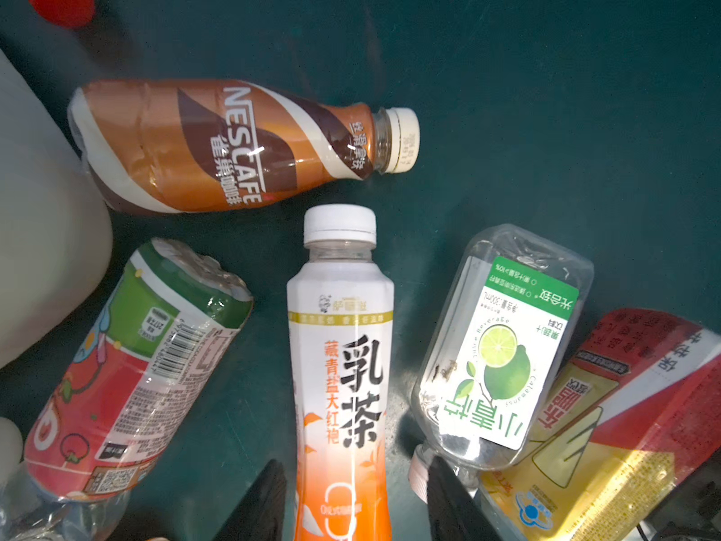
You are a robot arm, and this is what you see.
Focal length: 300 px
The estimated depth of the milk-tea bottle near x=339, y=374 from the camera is 5.0 inches.
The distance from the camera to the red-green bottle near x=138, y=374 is 5.2 inches.
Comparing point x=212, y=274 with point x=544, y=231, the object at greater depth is point x=544, y=231.
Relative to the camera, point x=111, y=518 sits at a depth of 5.7 inches.
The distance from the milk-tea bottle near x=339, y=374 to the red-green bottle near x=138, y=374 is 3.7 inches.
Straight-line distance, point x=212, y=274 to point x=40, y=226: 2.8 inches.
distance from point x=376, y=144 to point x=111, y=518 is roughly 9.1 inches
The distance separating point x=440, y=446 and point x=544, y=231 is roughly 6.0 inches.
